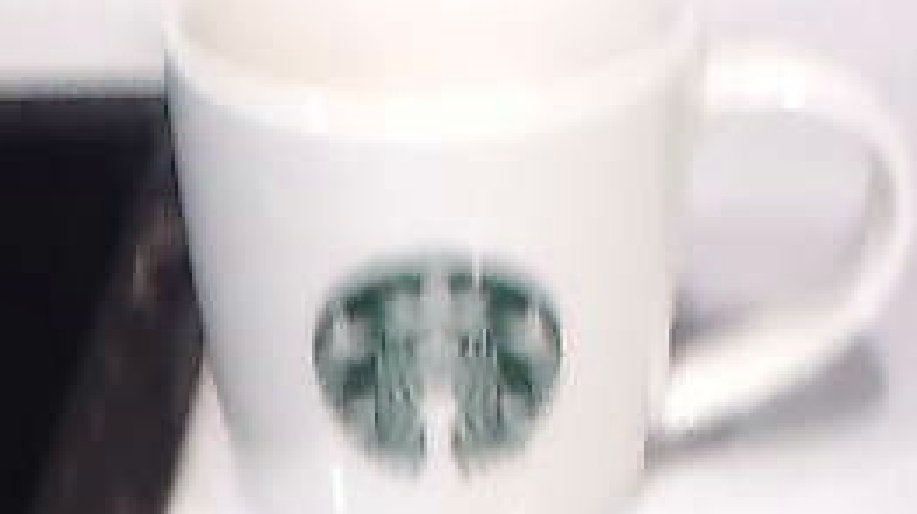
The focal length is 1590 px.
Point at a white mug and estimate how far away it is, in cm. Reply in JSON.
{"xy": [418, 379], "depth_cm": 24.7}
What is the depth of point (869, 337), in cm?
33.0
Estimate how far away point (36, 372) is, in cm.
45.6
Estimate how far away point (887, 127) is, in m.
0.260
